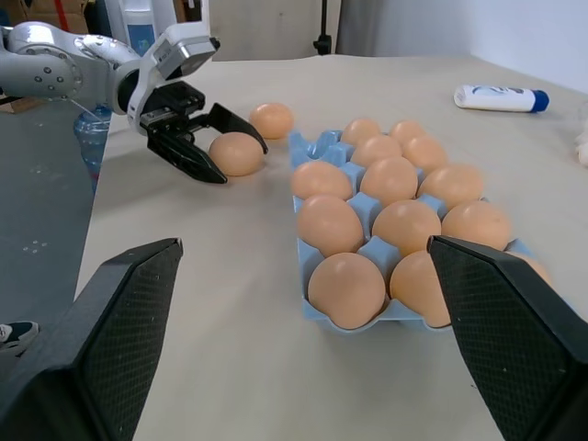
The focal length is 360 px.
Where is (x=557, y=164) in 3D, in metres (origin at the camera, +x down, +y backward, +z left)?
(-0.061, -0.401, -0.297)

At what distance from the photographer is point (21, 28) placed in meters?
0.315

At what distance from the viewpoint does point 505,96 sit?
1.776 feet

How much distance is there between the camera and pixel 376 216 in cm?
25.4

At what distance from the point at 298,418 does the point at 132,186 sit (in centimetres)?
24.9

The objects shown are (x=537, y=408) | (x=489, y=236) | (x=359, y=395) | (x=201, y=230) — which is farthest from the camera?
(x=201, y=230)

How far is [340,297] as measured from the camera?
0.187 meters

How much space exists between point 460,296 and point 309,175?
0.611 feet

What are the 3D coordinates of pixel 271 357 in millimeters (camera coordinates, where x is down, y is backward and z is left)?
(74, -195, 10)

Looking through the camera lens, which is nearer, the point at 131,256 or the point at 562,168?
the point at 131,256

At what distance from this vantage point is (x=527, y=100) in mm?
542

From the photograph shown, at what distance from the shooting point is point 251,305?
0.736ft

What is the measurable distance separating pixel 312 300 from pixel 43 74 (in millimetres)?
312

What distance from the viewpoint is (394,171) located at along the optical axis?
27.3 centimetres

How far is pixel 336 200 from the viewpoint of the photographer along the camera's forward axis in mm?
237

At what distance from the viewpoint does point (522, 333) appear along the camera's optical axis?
65 millimetres

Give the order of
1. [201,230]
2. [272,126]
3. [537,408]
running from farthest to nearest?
[272,126], [201,230], [537,408]

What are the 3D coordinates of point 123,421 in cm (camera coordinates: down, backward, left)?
(3.7, -6.6, 3.0)

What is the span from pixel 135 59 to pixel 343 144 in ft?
0.720

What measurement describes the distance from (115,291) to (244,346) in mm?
145

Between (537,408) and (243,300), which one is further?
(243,300)

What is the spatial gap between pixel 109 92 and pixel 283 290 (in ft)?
0.872

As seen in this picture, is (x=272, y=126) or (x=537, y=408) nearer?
(x=537, y=408)
